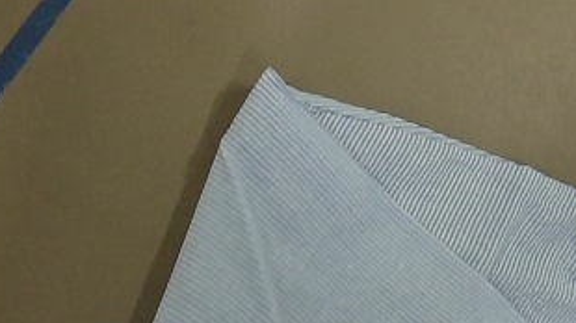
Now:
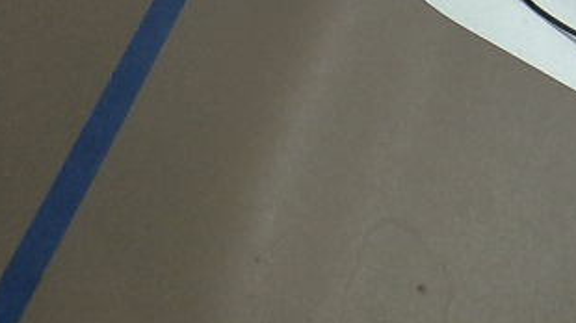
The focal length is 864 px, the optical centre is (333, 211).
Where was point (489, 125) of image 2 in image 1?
out of view
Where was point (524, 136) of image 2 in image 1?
out of view
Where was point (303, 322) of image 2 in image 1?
out of view
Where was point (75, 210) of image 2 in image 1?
out of view
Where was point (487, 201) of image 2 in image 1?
out of view
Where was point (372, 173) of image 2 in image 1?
out of view
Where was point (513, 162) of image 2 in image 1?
out of view
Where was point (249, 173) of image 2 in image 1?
out of view
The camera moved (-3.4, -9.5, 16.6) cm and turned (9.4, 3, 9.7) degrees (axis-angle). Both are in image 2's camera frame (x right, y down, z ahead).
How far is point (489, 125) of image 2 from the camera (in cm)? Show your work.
In image 1: out of view, so can't triangulate
Estimated depth ≈ 33.9 cm
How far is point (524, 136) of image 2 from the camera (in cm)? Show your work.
In image 1: out of view, so can't triangulate
Estimated depth ≈ 34.4 cm
